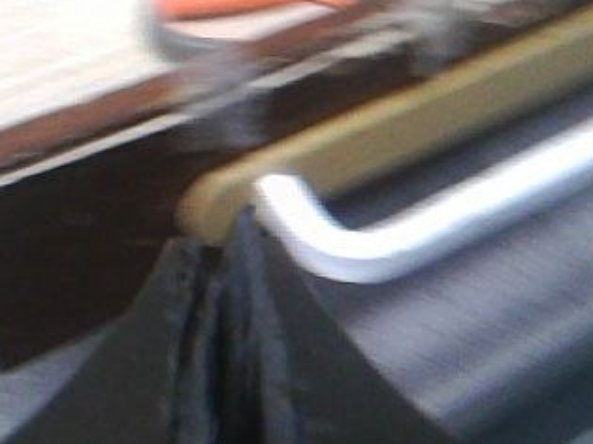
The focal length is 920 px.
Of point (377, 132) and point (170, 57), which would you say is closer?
point (377, 132)

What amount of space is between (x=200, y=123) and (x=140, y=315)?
0.103m

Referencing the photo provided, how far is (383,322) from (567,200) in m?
0.107

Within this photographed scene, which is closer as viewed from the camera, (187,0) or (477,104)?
(477,104)

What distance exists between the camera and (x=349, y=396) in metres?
0.084

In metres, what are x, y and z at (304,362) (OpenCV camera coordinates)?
(0.001, 0.013, 0.089)

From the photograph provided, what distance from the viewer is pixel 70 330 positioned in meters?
0.235

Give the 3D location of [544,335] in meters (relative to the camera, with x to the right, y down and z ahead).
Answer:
(0.097, 0.043, 0.381)

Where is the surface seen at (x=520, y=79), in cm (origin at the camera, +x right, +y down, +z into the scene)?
(6.1, -3.9, 25.6)

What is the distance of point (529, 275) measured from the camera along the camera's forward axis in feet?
1.301

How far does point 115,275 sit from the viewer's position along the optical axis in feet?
0.745

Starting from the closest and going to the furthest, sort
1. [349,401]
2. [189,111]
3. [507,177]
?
[349,401] < [189,111] < [507,177]

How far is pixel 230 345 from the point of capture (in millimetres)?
112

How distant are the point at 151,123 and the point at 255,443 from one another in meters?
0.109

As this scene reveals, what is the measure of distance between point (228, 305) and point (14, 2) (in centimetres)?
21.8

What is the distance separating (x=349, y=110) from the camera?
0.744 ft

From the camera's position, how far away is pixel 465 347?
375mm

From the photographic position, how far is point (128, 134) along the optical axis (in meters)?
0.190

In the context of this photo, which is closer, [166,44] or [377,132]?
[377,132]

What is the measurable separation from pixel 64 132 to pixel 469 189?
0.101 metres

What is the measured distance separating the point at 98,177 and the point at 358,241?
6.3 centimetres

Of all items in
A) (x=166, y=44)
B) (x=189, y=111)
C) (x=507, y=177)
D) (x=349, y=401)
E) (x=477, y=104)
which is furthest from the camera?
(x=166, y=44)

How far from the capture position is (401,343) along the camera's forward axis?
0.375m
